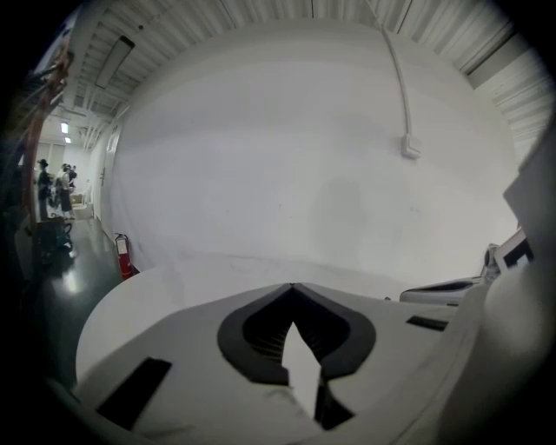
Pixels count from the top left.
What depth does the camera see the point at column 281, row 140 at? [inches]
roughly 19.4 inches

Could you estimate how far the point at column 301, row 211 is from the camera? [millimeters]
roughly 506 millimeters

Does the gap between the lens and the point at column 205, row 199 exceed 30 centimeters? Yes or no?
yes

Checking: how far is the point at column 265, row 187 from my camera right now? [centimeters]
roughly 51.8 centimeters

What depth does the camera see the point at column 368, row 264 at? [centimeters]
roughly 47.7 centimeters

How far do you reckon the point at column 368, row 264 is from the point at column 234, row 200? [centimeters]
roughly 63.5 centimeters

